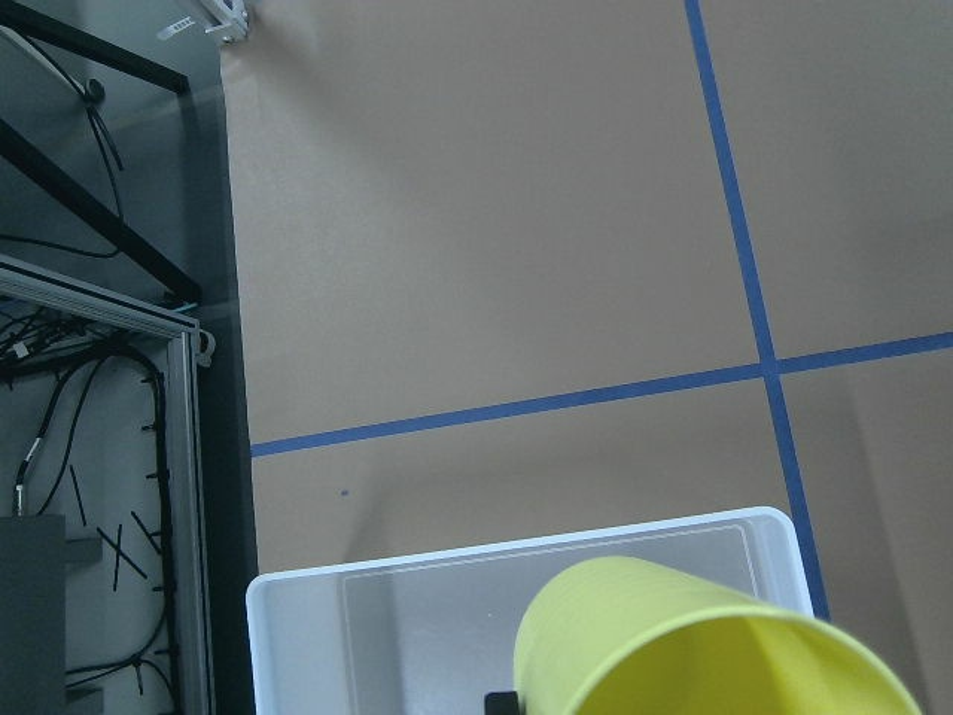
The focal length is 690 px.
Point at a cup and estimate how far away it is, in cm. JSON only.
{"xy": [700, 656], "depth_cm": 20.0}
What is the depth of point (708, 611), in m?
0.15
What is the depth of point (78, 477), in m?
1.46
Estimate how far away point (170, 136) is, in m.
1.70
